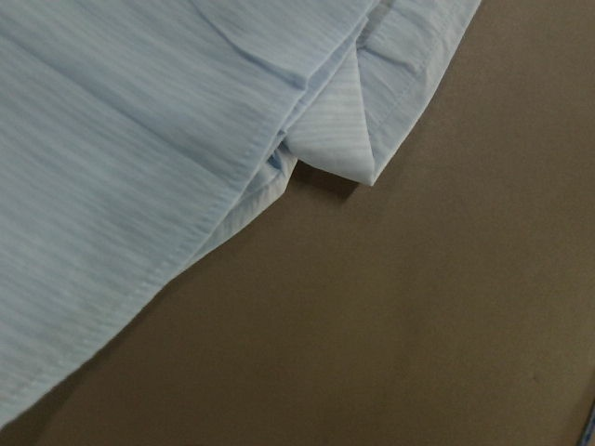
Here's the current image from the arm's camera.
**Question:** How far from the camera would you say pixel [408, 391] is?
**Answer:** roughly 205 mm

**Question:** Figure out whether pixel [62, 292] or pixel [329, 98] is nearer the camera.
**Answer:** pixel [62, 292]

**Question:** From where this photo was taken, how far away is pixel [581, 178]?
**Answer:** roughly 244 mm

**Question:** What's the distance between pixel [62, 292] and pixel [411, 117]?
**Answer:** roughly 174 mm

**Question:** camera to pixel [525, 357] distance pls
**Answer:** roughly 224 mm

